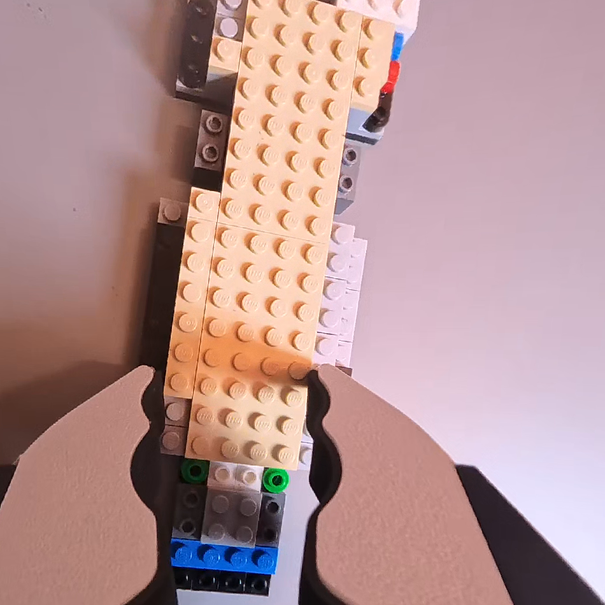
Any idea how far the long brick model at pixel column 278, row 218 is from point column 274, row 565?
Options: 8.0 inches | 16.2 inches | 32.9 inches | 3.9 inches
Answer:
3.9 inches
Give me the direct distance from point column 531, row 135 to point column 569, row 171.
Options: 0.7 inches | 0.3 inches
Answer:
0.7 inches
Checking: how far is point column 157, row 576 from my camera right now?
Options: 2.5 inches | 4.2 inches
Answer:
2.5 inches
